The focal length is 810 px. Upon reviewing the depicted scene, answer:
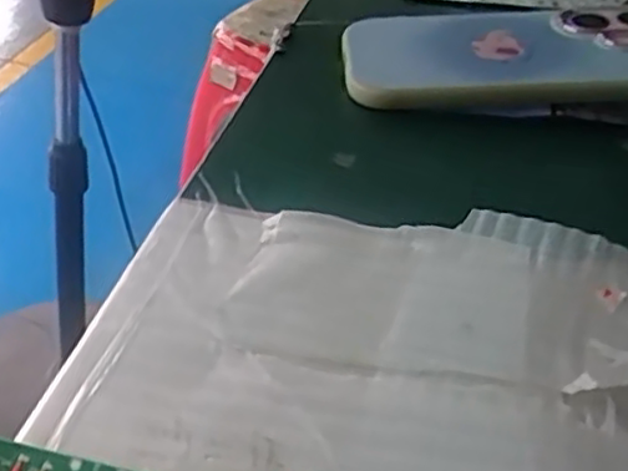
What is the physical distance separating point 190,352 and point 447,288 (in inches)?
3.36

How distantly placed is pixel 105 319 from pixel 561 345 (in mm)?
136

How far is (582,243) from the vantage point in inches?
10.92

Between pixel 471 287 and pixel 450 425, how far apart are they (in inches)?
2.34

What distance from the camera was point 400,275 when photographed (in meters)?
0.27

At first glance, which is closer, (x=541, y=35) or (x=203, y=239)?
(x=203, y=239)

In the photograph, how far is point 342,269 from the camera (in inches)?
10.56

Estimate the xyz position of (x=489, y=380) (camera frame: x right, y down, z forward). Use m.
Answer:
(0.050, 0.041, 0.231)

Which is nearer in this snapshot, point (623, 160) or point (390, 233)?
point (390, 233)

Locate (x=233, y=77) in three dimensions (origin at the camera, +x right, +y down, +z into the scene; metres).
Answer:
(-0.113, -0.221, 1.147)

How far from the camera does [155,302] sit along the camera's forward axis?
25.0 cm

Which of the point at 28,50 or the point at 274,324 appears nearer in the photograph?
the point at 274,324

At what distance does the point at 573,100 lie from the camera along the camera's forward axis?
1.212ft

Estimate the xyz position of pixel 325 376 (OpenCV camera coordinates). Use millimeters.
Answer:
(3, 40, 230)

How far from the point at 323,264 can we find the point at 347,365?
0.04m

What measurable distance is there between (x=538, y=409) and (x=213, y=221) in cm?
12.9

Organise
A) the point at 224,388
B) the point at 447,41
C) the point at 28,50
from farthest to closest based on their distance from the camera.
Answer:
the point at 28,50 → the point at 447,41 → the point at 224,388

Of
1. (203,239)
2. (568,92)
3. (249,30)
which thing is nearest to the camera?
(203,239)

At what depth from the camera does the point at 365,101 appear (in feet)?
1.22

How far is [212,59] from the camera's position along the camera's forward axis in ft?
3.77

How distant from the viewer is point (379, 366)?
9.23 inches

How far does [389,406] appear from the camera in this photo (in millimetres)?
220

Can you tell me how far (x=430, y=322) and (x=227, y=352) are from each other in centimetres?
6.3
